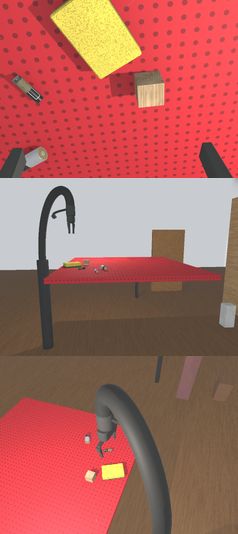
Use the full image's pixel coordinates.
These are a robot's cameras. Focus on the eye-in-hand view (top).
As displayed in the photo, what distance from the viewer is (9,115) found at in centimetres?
39.7

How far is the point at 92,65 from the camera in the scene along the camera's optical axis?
0.33 metres

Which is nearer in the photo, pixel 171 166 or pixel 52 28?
pixel 52 28

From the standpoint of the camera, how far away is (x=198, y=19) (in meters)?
0.33

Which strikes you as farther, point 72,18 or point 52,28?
point 52,28

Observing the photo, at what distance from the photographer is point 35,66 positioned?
13.97 inches

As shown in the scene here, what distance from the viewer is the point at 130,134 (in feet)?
1.43

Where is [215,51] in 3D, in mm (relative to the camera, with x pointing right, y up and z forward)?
(142, 56, 360)

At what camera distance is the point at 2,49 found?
1.109 ft

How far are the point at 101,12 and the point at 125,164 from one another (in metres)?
0.31

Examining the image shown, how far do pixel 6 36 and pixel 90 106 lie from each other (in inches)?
6.34

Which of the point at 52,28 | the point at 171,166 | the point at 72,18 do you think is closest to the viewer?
the point at 72,18

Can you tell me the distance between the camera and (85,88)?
37.9 cm

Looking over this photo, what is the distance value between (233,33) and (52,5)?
0.25 m

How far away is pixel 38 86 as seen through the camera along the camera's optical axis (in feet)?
1.22

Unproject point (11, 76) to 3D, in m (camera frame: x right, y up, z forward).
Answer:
(-0.161, 0.019, 0.360)

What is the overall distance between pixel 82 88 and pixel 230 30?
23.2 cm
